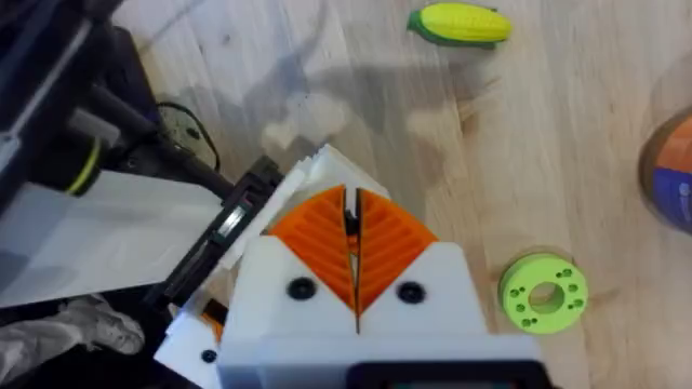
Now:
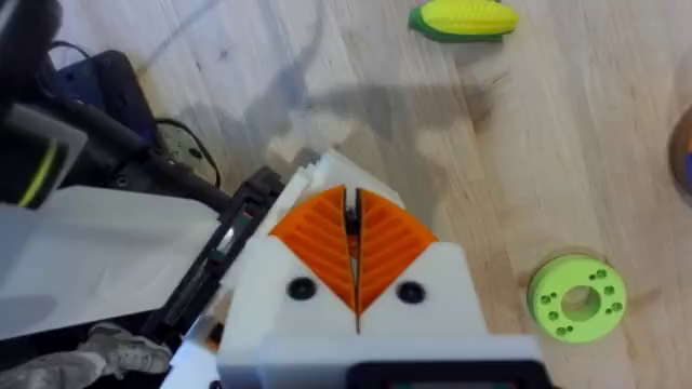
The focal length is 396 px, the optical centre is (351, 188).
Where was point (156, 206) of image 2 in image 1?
[166, 192]
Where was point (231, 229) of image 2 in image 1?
[232, 214]
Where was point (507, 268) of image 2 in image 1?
[482, 262]
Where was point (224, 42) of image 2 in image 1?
[227, 28]
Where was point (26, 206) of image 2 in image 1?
[72, 193]
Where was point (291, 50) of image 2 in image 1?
[292, 40]
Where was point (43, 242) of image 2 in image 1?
[72, 222]
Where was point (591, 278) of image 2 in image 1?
[558, 275]
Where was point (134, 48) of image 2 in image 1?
[138, 26]
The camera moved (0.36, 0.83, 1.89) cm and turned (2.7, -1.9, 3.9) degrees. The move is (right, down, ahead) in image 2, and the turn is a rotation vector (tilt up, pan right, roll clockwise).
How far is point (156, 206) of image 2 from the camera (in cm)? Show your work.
Same point in image 1: (166, 192)
Lens distortion: small
Without the rotation = (166, 192) rotated by (-2.7, 1.9, -3.9) degrees = (183, 222)
Shift in x = 183 - 156 = 27 px
Pixels from centre = 183 - 351 = -168 px
Depth = (focal length × move right - pixels from centre × move ahead) / shift = (396 × 0.36 - (-168) × 1.89) / 27 = (142.56 - (-317.52)) / 27 = 460.08 / 27 = 17.0 cm
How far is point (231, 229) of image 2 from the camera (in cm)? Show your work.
Same point in image 1: (232, 214)
Lens distortion: small
Without the rotation = (232, 214) rotated by (-2.7, 1.9, -3.9) degrees = (248, 240)
Shift in x = 248 - 231 = 17 px
Pixels from centre = 248 - 351 = -103 px
Depth = (focal length × move right - pixels from centre × move ahead) / shift = (396 × 0.36 - (-103) × 1.89) / 17 = (142.56 - (-194.67)) / 17 = 337.23 / 17 = 19.8 cm
